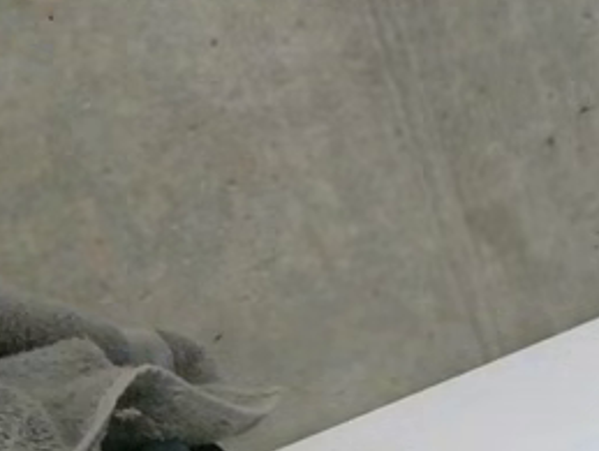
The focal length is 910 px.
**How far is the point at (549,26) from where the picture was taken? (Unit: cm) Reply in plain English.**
The point at (549,26) has a depth from the camera of 73.3 centimetres.

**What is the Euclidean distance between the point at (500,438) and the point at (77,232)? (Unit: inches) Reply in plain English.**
The distance of the point at (500,438) from the point at (77,232) is about 13.2 inches.

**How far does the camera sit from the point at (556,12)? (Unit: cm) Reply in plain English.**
The point at (556,12) is at a depth of 73.2 centimetres.

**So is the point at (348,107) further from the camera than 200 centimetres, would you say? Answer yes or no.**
No

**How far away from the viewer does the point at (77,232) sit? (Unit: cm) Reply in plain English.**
Measured from the camera, the point at (77,232) is 68.7 centimetres away.

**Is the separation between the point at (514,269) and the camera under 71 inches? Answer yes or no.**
Yes

